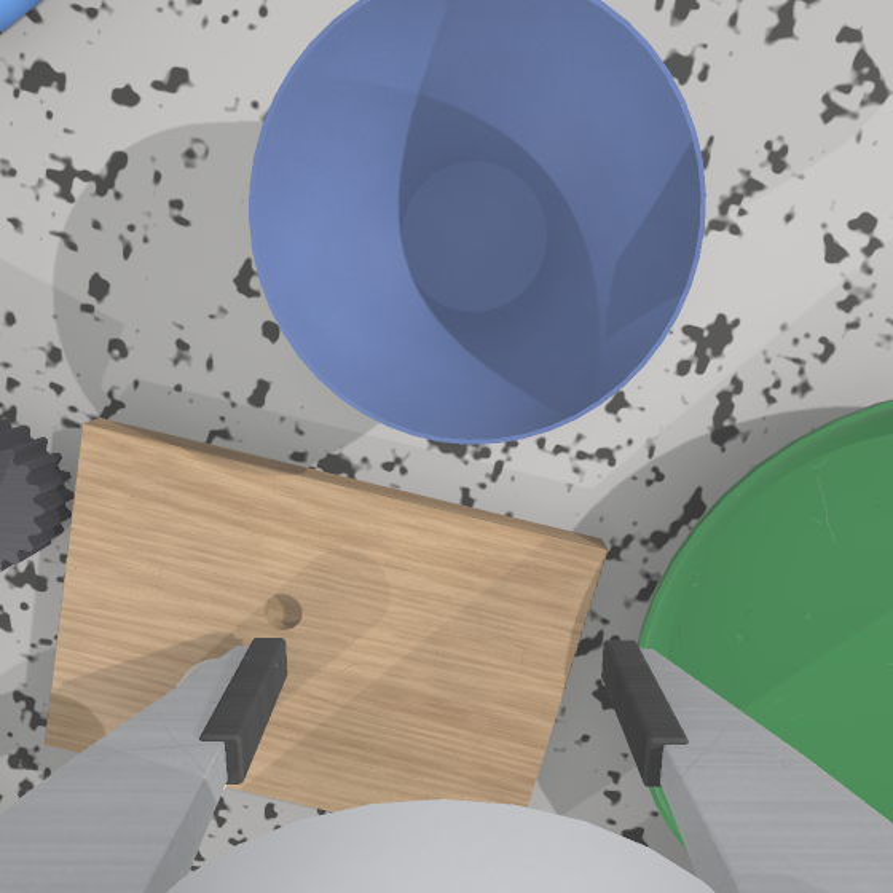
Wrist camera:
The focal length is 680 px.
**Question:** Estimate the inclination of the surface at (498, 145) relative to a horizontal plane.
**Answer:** About 51 deg

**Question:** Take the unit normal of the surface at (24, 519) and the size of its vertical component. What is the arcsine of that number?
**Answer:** About 90 deg

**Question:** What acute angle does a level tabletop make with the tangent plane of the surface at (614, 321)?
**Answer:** About 60 deg

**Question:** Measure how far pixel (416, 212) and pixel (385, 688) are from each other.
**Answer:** About 14.4 centimetres

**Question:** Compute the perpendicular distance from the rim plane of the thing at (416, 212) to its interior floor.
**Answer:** About 4.5 centimetres

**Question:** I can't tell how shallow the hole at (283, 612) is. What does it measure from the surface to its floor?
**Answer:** About 0.5 centimetres

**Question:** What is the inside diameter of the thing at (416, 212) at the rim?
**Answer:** About 9.6 centimetres

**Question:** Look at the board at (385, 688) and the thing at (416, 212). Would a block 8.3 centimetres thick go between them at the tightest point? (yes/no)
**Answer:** No

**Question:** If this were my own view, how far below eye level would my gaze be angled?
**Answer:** About 77 deg

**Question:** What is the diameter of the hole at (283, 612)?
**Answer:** About 1.2 centimetres

